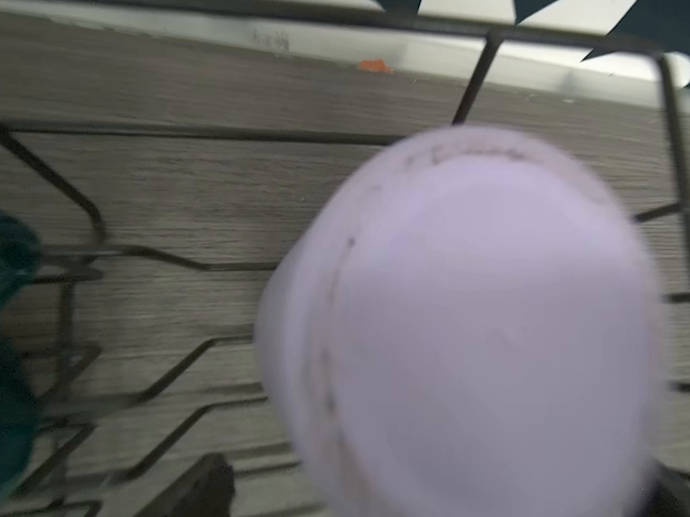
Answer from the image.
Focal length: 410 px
Query: Work out how far the spot at pixel [377, 232] is from the spot at pixel [408, 180]. Measure in millimetres. Digits only.
Result: 8
Query: How much deeper does the spot at pixel [588, 108] sit in the image than the spot at pixel [408, 180] in millimetres? Digits only.
Result: 185
Query: Need the camera-distance difference: the spot at pixel [163, 447] minus the spot at pixel [377, 232]. Measure in millimetres. Digits only.
Result: 132
Query: Tell me the distance from the viewpoint to the spot at pixel [651, 469]. Measure in millimetres. Digits only.
Result: 73
Query: Taking depth into account, what's the distance between the spot at pixel [651, 469] and the spot at pixel [636, 21] in millimetres? Digits only.
Result: 270
Query: the spot at pixel [636, 21] further from lens than the spot at pixel [174, 447]
(yes/no)
Result: Yes.
